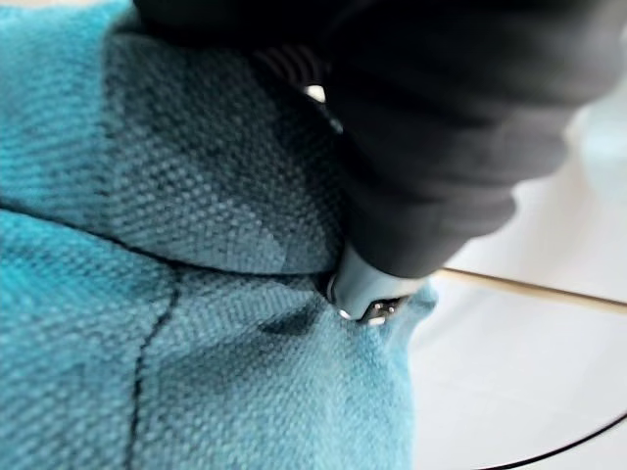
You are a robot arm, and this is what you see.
Input: What distance is there between the spot at pixel column 353, row 311 and the spot at pixel column 210, row 368? Answer in cm. Round it.
Output: 4 cm
Input: Depth to the spot at pixel column 159, row 82, please. Answer in cm. Round it.
Output: 6 cm
Input: Checking: how far is the spot at pixel column 87, row 283 from my camera right now? Answer in cm. Round it.
Output: 6 cm
Input: Please tell me the depth of the spot at pixel column 210, row 368 as seen from the camera. Answer in cm. Round it.
Output: 7 cm
Input: Am I right that the spot at pixel column 353, row 311 is closer to the camera than the spot at pixel column 50, row 38, or not?
Output: No
Input: camera to the spot at pixel column 198, row 139 distance pls
Answer in cm. Round it.
Output: 7 cm
Input: What is the true 3D distance from the spot at pixel column 159, row 82 to the spot at pixel column 211, row 80? Answer in cm. Round it.
Output: 1 cm
Input: Camera-to-spot at pixel column 211, row 80 range? Answer in cm. Round it.
Output: 6 cm
